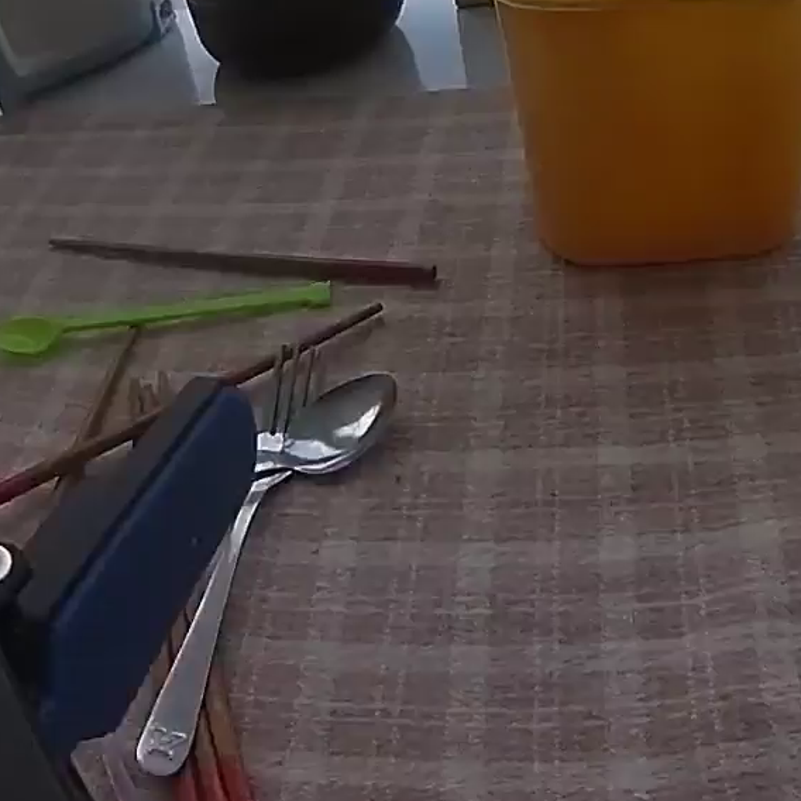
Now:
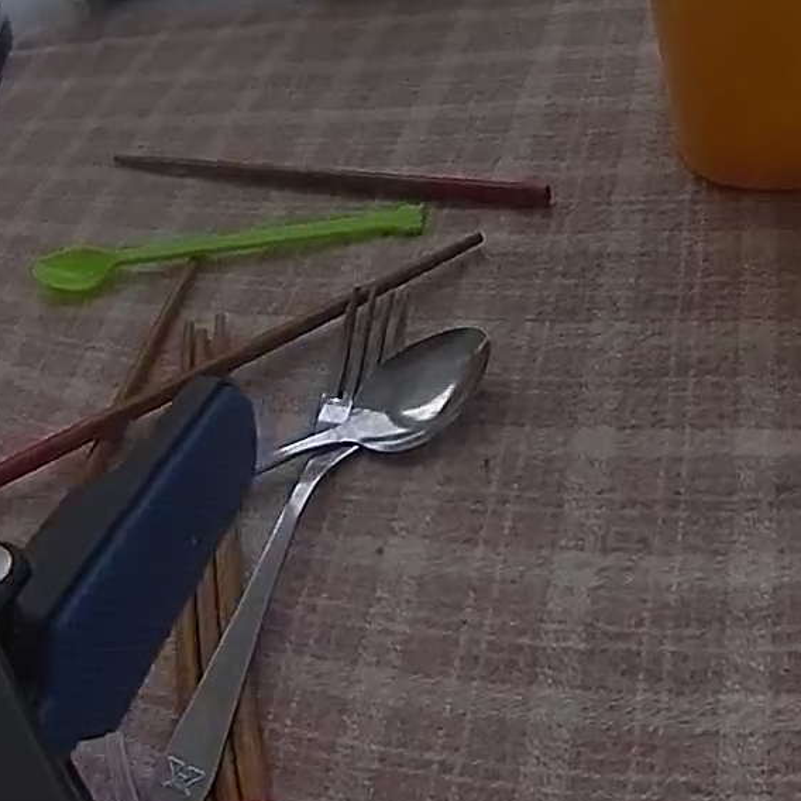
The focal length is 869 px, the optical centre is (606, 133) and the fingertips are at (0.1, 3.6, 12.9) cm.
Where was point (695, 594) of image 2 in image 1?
[574, 568]
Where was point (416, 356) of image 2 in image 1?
[336, 398]
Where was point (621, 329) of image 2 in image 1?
[500, 375]
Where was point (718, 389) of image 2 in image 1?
[581, 417]
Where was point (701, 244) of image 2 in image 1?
[562, 309]
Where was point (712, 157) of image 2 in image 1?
[569, 241]
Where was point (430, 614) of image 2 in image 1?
[363, 596]
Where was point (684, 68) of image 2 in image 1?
[547, 171]
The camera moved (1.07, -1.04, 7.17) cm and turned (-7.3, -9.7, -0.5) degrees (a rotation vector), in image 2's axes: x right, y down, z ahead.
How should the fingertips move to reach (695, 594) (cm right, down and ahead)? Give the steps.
In image 1: (574, 568)
Lens distortion: significant, but it mostly cancels in the depth
With the camera's turn undone = (574, 568) rotated by (7.3, 9.7, 0.5) degrees = (717, 440)
Disparity in y = 440 - 594 = -154 px
Pixels from centre = 440 - 133 = 307 px
Depth = (focal length · move down - pixels from centre · move ahead) / disparity = (869 · (-1.04) - 307 · 7.17) / (-154) = (-903.76 - 2201.19) / (-154) = -3104.95 / (-154) = 20.2 cm
Right of the camera ≈ 2.3 cm
Down from the camera ≈ 12.0 cm
Offset = (right, down, depth) - fingertips = (2.3, 12.0, 20.2) - (0.1, 3.6, 12.9) = (2.2, 8.4, 7.3) cm
Between the fingers? no
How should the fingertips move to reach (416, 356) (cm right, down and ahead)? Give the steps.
In image 1: (336, 398)
Lens distortion: too large to triangulate
Depth by eye ≈ 25.8 cm
Right of the camera ≈ -5.9 cm
Down from the camera ≈ 6.9 cm
Offset = (right, down, depth) - fingertips = (-5.9, 6.9, 25.8) - (0.1, 3.6, 12.9) = (-6.0, 3.3, 12.9) cm
Between the fingers? no
